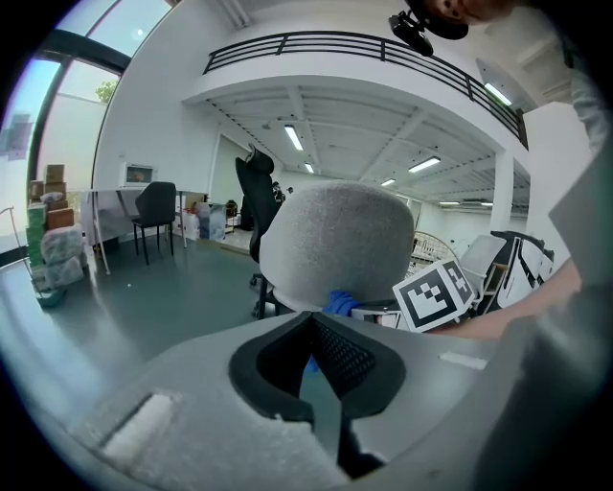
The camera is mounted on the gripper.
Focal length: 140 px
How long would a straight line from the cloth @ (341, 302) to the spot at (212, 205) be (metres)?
Just about 3.10 m.
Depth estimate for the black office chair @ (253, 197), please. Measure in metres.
Estimated at 0.83 m.
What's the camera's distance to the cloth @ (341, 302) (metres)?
Close to 0.26 m.
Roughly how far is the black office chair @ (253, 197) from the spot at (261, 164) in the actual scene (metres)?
roughly 0.34 m
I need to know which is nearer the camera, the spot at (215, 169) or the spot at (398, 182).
That's the spot at (215, 169).
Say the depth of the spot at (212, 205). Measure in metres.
I'd estimate 2.51 m.
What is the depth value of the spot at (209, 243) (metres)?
The camera is 2.10 m from the spot at (209, 243).
